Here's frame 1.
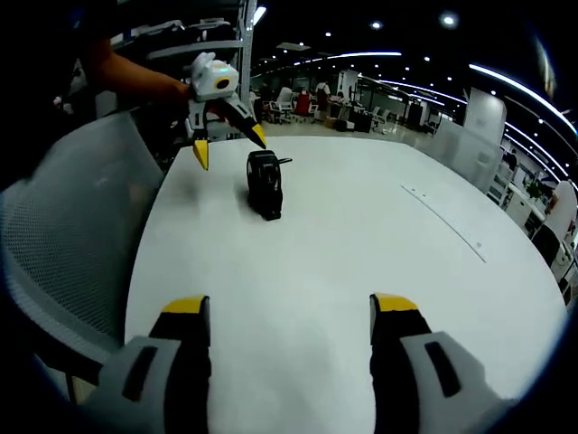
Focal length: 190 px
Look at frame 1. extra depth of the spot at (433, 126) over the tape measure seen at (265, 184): 377.5 cm.
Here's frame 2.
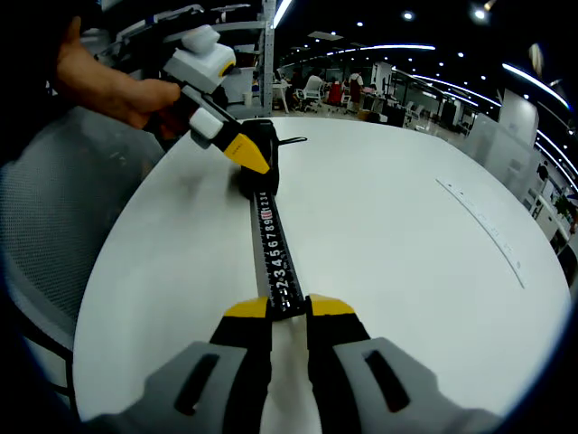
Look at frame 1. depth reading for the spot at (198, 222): 27.3 cm.
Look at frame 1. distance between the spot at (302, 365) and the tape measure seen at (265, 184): 23.8 cm.
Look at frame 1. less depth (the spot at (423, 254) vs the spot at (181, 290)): The spot at (181, 290).
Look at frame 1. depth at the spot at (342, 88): 456.6 cm.
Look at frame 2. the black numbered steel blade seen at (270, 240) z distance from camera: 16.2 cm.
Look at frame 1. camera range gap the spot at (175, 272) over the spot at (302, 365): 6.5 cm.
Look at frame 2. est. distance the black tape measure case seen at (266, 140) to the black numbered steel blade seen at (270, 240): 11.9 cm.
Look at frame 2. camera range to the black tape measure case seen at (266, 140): 20.8 cm.
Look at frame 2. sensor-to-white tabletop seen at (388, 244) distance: 18.1 cm.
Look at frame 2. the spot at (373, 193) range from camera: 25.4 cm.
